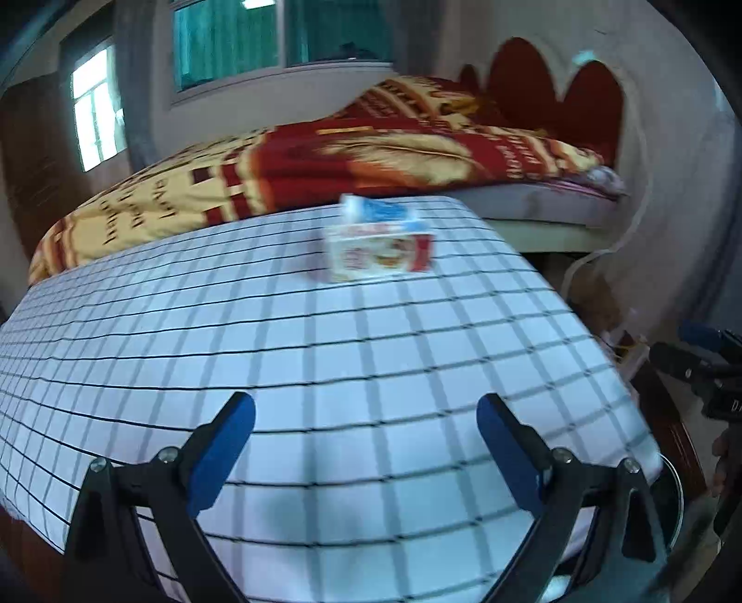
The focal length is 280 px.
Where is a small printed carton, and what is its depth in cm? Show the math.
Pixel: (379, 244)
Opposite edges: (326, 254), (432, 241)
Span in pixels = √((432 − 326)² + (254 − 241)²) = 107 px
Real span ≈ 10.8 cm
Depth = focal length × real span ÷ span in pixels = 280 × 10.8 ÷ 107 = 28.3 cm
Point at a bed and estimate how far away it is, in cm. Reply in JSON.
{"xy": [371, 153], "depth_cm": 48.3}
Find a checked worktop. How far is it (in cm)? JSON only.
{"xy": [325, 371], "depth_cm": 21.2}
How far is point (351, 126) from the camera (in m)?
0.743
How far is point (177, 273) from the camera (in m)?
0.342
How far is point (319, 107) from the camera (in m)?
1.475
